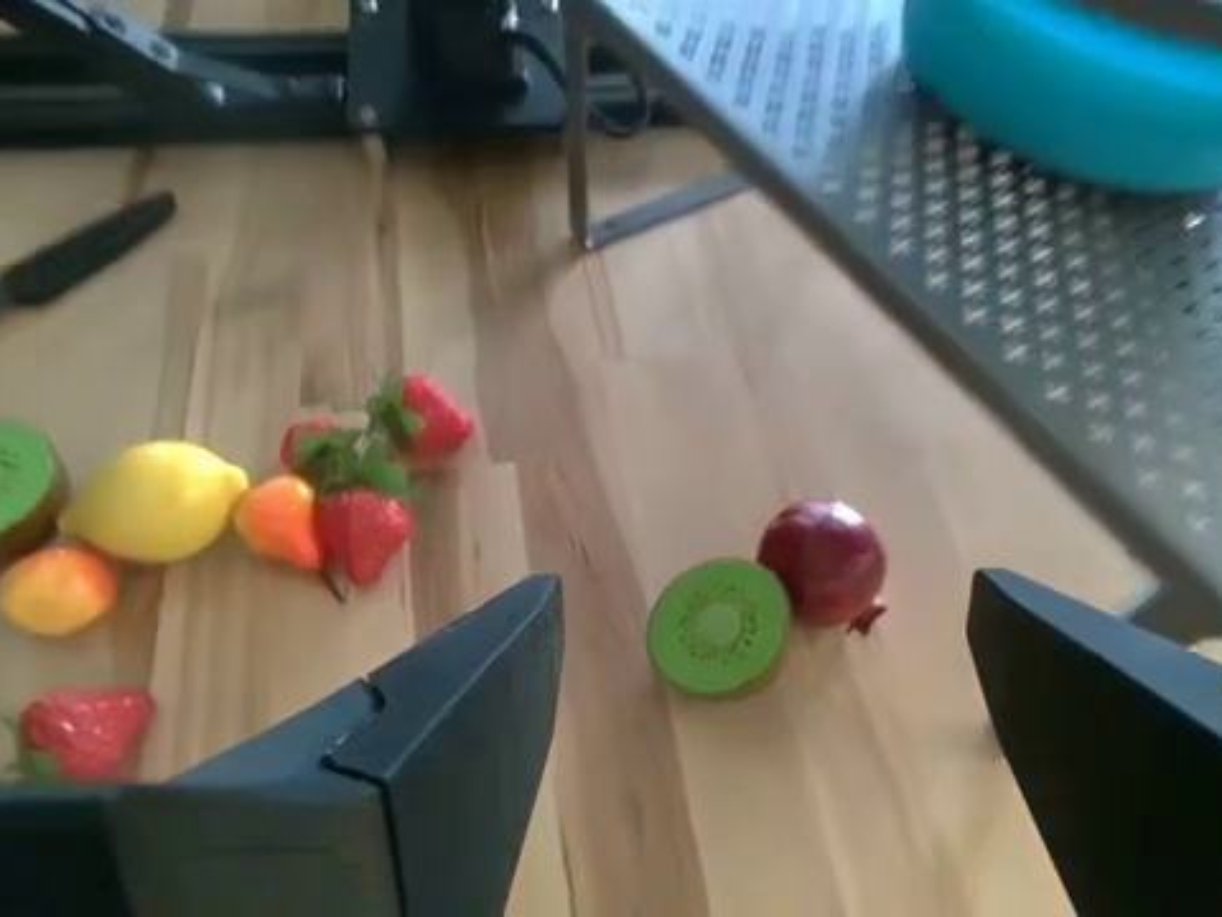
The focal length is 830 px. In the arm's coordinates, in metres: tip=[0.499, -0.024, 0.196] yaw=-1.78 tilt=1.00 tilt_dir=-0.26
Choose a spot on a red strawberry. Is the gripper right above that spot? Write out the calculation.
Red strawberry: pixel (85, 727)
Going straight down, the gripper lands at: (694, 877)
Gap right in the image ~ -0.189 m
Gap up in the image ~ 0.032 m
Image right, in the arm's axes = (cos(yaw), sin(yaw)) = (cos(-1.78), sin(-1.78)) = (-0.208, -0.978)
Image up, in the arm's axes = (-sin(yaw), cos(yaw)) = (0.978, -0.208)
Move = gap right * image right + gap up * image up = -0.189 * (-0.208, -0.978) + 0.032 * (0.978, -0.208) = (0.071, 0.178) m
Goal = tip + move = (0.499, -0.024) + (0.071, 0.178) = (0.570, 0.154) m
Distance to move = sqrt(0.071**2 + 0.178**2) = 0.192 m
Lined up (within 0.02 m)? 0.192 >= 0.02, so no
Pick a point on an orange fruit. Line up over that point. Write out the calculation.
Orange fruit: pixel (57, 584)
Going straight down, the gripper lands at: (694, 877)
Gap right in the image ~ -0.216 m
Gap up in the image ~ 0.078 m
Image right, in the arm's axes = (cos(yaw), sin(yaw)) = (cos(-1.78), sin(-1.78)) = (-0.208, -0.978)
Image up, in the arm's axes = (-sin(yaw), cos(yaw)) = (0.978, -0.208)
Move = gap right * image right + gap up * image up = -0.216 * (-0.208, -0.978) + 0.078 * (0.978, -0.208) = (0.121, 0.195) m
Goal = tip + move = (0.499, -0.024) + (0.121, 0.195) = (0.620, 0.171) m
Distance to move = sqrt(0.121**2 + 0.195**2) = 0.229 m
Already lined up (within 0.02 m)? 0.229 >= 0.02, so no
